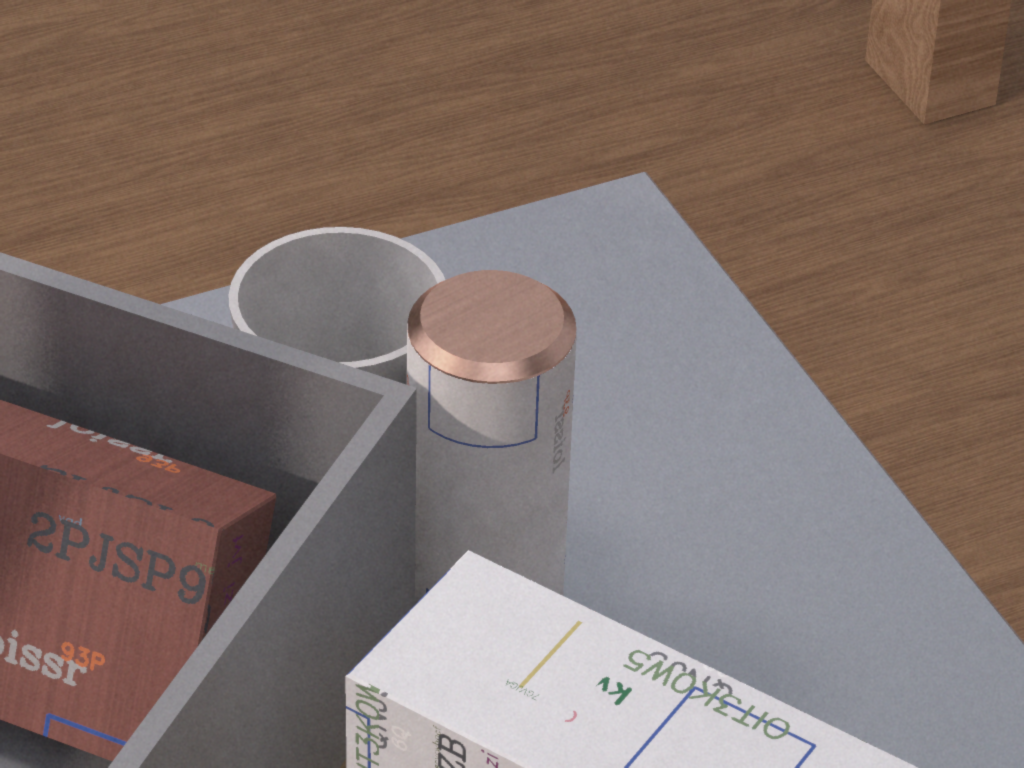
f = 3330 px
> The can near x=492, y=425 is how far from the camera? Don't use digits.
One hundred three centimetres
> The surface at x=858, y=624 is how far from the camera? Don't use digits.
One hundred thirteen centimetres
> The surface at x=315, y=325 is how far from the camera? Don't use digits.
One hundred thirteen centimetres
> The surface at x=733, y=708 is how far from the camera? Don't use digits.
Eighty-nine centimetres
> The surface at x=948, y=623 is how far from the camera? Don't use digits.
One hundred thirteen centimetres
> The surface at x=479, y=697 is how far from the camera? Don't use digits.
Eighty-nine centimetres
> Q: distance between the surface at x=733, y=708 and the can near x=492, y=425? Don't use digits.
Eighteen centimetres
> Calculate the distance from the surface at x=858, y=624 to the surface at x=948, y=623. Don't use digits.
Three centimetres
